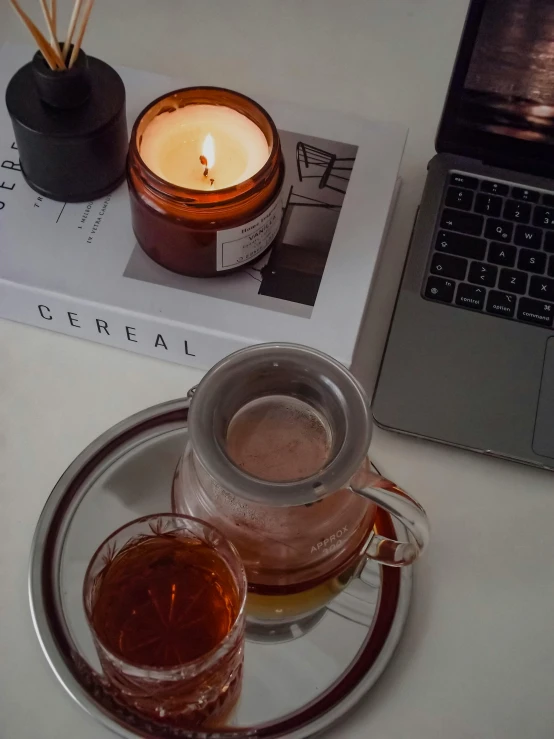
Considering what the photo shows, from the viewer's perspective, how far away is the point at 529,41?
0.51 metres

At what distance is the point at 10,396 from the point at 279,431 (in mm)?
202

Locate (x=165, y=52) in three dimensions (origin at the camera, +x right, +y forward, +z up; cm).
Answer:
(-9, 64, 26)

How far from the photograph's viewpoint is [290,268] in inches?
19.5

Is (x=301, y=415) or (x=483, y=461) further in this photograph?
(x=483, y=461)

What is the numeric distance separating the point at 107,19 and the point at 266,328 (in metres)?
0.34

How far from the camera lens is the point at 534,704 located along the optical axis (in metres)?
0.41

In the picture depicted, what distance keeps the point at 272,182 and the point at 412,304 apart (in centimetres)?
12

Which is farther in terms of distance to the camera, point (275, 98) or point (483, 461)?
point (275, 98)

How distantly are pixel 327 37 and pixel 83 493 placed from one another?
43 cm

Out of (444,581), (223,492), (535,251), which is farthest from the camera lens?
(535,251)

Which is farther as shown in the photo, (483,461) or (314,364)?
(483,461)

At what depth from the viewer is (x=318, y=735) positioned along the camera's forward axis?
39cm

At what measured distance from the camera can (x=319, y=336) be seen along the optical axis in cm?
47

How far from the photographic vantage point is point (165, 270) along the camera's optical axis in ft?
1.60

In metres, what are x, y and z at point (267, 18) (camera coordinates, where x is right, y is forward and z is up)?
(-0.01, 0.66, 0.30)

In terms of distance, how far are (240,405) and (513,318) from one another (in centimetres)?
23

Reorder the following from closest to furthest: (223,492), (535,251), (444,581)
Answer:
1. (223,492)
2. (444,581)
3. (535,251)

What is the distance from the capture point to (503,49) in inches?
20.1

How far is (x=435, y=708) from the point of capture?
41 cm

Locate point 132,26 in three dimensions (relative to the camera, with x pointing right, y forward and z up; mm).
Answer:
(-119, 649, 282)

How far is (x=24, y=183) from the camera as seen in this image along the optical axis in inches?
20.2

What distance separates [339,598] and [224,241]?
21 cm
